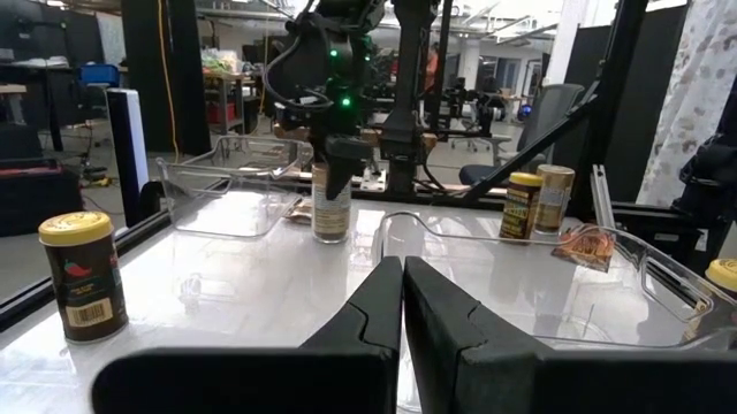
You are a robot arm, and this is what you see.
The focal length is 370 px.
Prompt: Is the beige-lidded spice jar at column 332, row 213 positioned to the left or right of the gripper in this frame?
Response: From what I can see, left.

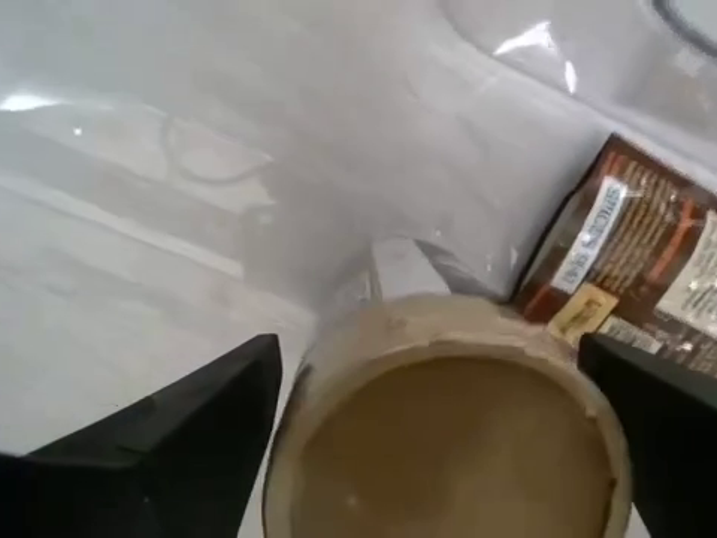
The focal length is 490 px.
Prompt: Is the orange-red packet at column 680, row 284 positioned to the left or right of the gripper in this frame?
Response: From what I can see, right.

